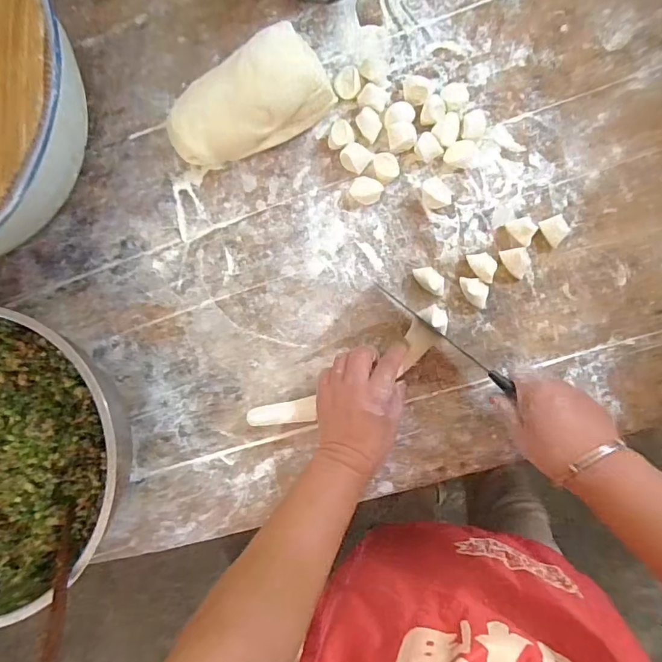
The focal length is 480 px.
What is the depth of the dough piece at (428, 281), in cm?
50.8
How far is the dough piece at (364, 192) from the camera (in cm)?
51.9
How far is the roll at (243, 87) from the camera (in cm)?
50.0
